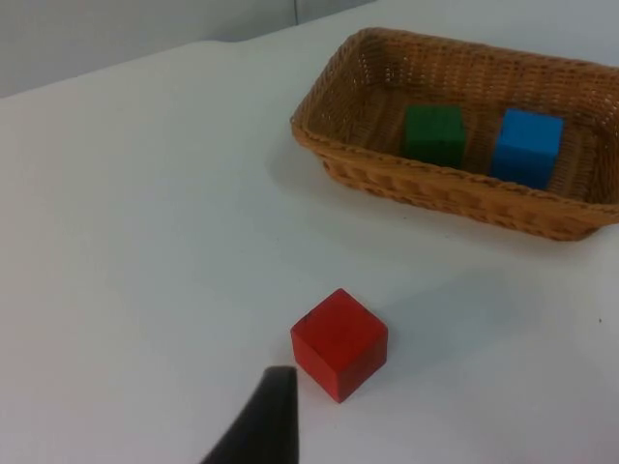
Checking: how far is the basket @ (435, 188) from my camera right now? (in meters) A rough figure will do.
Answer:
0.50 meters
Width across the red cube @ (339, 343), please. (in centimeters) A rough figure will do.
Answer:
6 centimeters
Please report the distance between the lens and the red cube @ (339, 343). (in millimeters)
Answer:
398 millimeters
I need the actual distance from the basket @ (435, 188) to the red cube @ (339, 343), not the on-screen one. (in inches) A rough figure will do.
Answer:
7 inches
